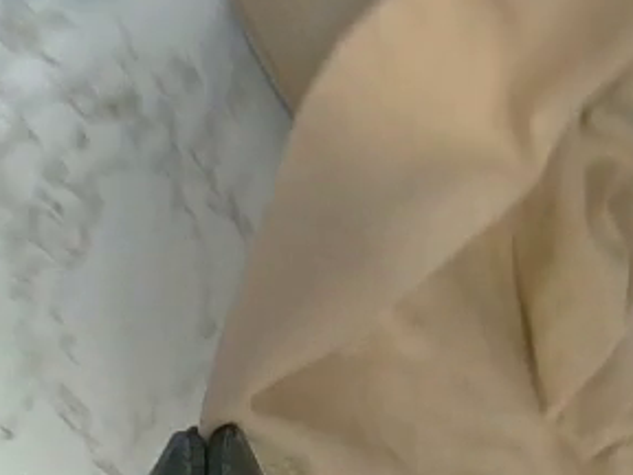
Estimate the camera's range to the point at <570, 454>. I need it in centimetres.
40.7
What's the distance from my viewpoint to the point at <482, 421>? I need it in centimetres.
38.8
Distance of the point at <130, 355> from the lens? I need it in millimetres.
364
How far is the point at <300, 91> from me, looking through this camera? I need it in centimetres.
38.2
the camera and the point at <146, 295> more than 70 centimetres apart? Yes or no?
No.
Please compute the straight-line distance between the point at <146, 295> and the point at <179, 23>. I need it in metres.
0.123
